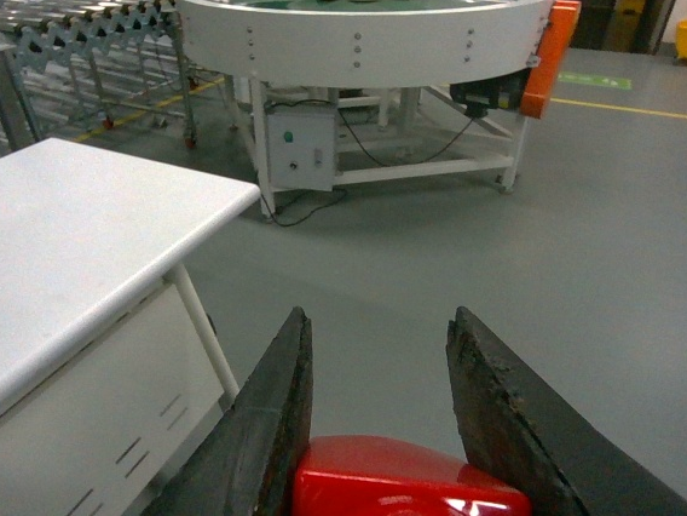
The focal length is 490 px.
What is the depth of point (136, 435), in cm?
76.7
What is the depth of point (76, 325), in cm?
49.6
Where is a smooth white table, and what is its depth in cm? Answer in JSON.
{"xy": [29, 250], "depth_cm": 61.5}
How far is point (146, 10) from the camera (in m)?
2.27
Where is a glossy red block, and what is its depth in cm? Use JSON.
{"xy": [409, 483], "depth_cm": 6.4}
